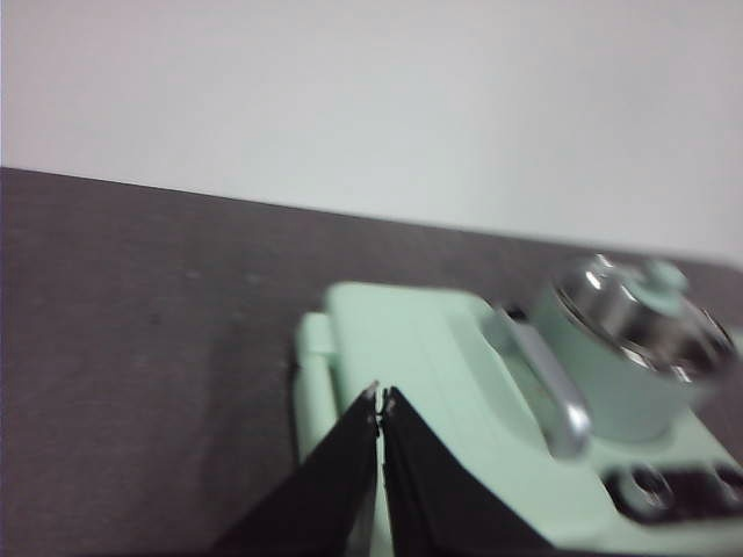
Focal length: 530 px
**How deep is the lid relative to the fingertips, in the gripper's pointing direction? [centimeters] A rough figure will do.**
Approx. 31 cm

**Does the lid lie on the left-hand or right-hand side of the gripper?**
Right

